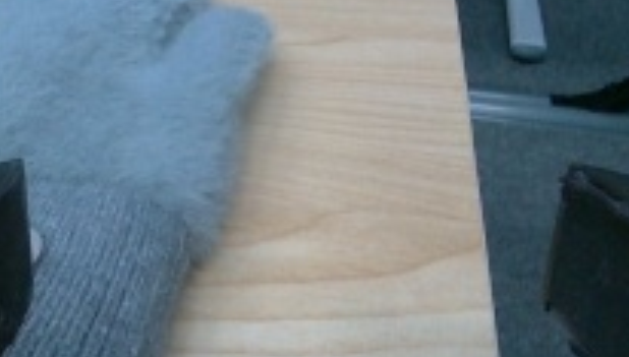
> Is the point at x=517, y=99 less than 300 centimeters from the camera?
yes
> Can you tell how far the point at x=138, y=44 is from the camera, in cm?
Approximately 20.1 centimeters.
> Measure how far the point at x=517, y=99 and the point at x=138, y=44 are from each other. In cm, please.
That's roughly 120.3 centimeters.
